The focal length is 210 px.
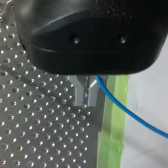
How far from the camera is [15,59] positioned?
312 mm

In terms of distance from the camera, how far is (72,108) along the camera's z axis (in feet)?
1.147

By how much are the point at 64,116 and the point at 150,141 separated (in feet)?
0.671

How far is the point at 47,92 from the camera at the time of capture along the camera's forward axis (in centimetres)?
33.2

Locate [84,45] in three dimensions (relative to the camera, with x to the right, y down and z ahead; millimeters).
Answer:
(0, -15, 82)

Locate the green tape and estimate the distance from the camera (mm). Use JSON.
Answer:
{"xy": [113, 115], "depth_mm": 395}

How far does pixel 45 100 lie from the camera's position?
326 mm

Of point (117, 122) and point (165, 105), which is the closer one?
point (117, 122)

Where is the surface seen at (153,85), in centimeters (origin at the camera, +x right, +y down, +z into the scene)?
(15.2, 0.4, 47.8)

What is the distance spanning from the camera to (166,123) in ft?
1.574

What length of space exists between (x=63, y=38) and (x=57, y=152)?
276 millimetres

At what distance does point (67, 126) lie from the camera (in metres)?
0.339

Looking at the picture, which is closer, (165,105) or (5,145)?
(5,145)

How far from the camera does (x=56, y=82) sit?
343 mm

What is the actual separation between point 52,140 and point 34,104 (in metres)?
0.062

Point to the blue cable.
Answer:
(166, 136)

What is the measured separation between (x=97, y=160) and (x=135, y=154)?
0.302 ft

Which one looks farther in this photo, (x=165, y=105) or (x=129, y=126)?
(x=165, y=105)

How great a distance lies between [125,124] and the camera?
41.0 cm
